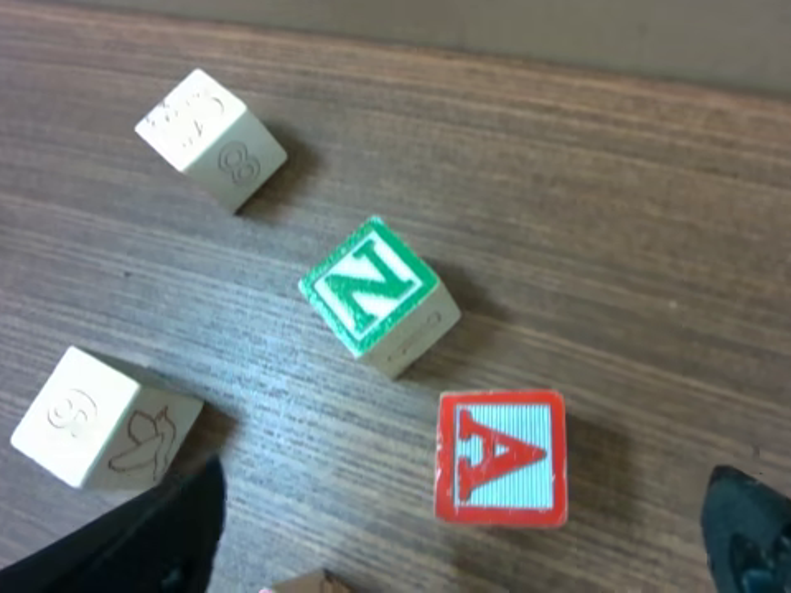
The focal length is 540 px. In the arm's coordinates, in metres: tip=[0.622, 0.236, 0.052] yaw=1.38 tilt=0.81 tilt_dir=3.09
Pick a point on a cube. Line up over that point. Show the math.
Cube: pixel (503, 457)
Going straight down, the gripper lands at: (481, 493)
Error right in the picture: about 0.006 m
Error up in the picture: about 0.007 m
Picture right, in the arm's axes = (cos(yaw), sin(yaw)) = (cos(1.38), sin(1.38)) = (0.190, 0.982)
Picture up, in the arm's axes = (-sin(yaw), cos(yaw)) = (-0.982, 0.190)
Move = error right * picture right + error up * picture up = 0.006 * (0.190, 0.982) + 0.007 * (-0.982, 0.190) = (-0.006, 0.007) m
Goal = tip + move = (0.622, 0.236) + (-0.006, 0.007) = (0.616, 0.243) m
Distance to move = sqrt((-0.006)^2 + 0.007^2) = 0.009 m
Lined up before moving (within 0.02 m)? 0.009 < 0.02, so yes
